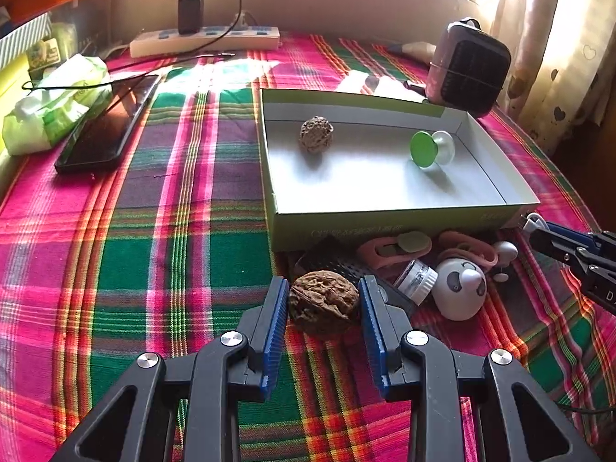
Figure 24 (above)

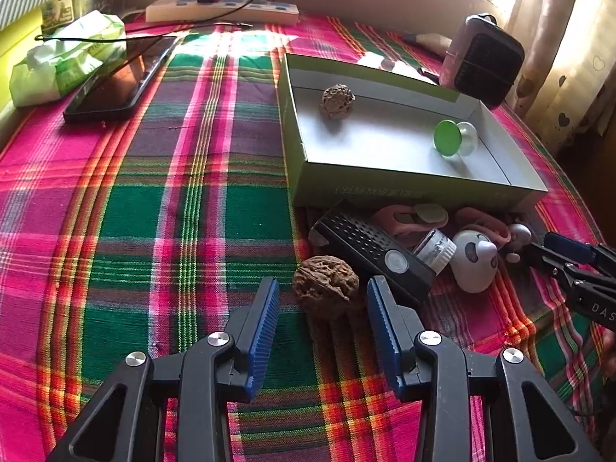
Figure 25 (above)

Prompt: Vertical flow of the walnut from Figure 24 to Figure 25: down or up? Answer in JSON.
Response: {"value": "down"}

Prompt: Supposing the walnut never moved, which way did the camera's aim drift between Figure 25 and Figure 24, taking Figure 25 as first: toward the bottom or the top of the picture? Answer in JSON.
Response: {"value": "the bottom"}

